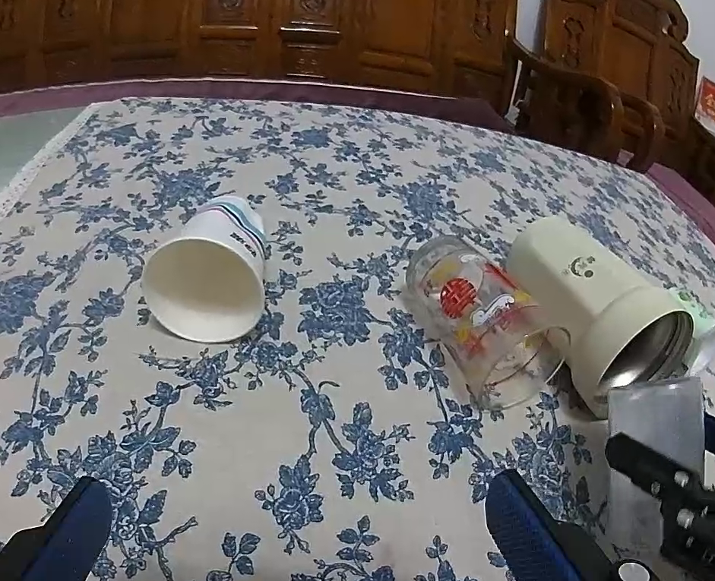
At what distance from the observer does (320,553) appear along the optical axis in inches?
7.21

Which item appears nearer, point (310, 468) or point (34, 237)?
point (310, 468)

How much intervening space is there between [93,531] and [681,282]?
599mm

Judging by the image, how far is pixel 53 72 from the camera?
106.9cm

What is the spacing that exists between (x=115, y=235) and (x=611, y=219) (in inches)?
22.54

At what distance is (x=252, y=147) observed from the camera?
0.500m

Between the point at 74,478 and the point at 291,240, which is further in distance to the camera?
the point at 291,240

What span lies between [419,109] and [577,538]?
1.175 metres

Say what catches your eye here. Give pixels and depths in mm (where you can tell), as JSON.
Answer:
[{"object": "blue-flowered tablecloth", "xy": [271, 460], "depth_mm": 216}, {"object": "cream steel-lined tumbler", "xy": [599, 311], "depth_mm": 254}, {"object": "printed glass", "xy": [488, 323]}, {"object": "striped paper cup", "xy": [205, 281], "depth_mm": 251}]

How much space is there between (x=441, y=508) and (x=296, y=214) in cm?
26.8

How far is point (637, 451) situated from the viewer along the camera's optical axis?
0.178 m

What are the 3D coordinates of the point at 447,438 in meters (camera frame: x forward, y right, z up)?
(0.245, 0.051, -0.080)

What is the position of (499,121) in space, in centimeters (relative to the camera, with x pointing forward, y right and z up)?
(117.2, 39.1, 46.3)

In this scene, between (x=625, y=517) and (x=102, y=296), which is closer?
(x=625, y=517)

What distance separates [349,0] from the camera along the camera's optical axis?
44.64 inches

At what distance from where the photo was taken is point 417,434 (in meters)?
0.244

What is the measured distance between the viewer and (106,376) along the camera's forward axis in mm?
232

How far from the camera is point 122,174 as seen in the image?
0.417 m
